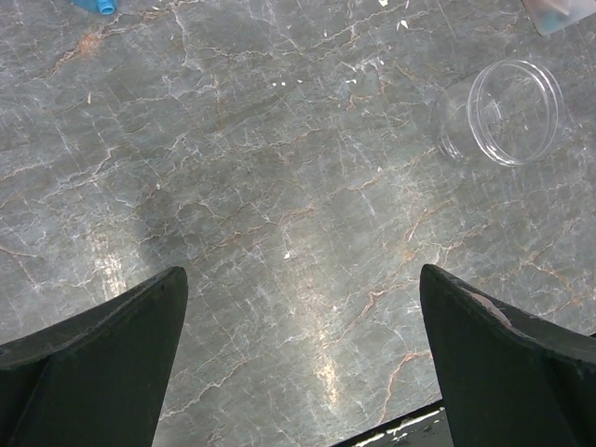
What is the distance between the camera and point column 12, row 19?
Roughly 25.6 cm.

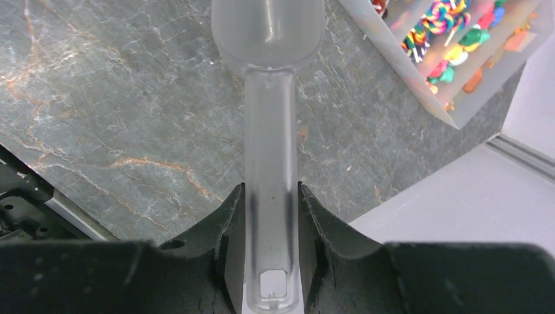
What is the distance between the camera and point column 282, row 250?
Roughly 12.6 cm.

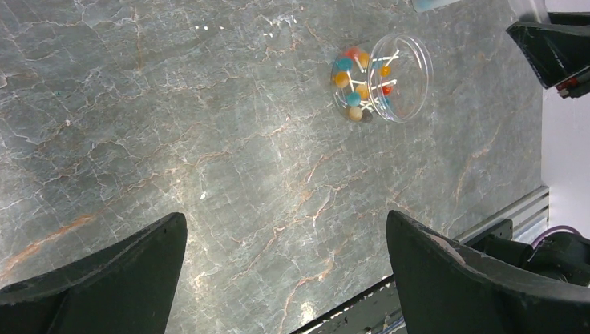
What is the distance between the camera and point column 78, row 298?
Roughly 7.1 cm.

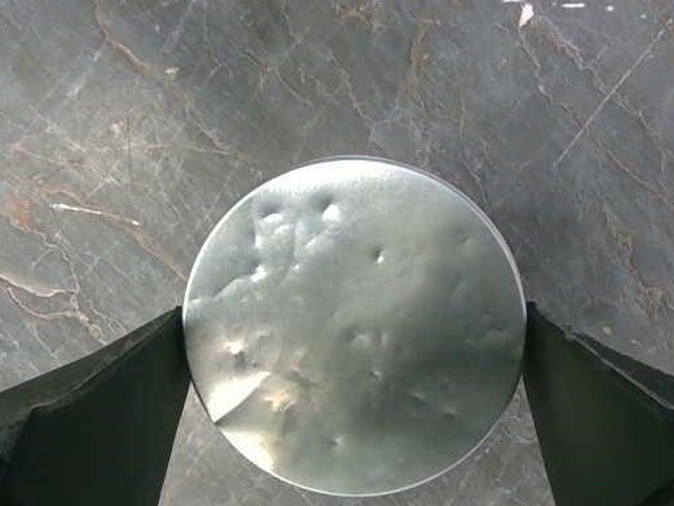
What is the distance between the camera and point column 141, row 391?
Roughly 11.6 cm.

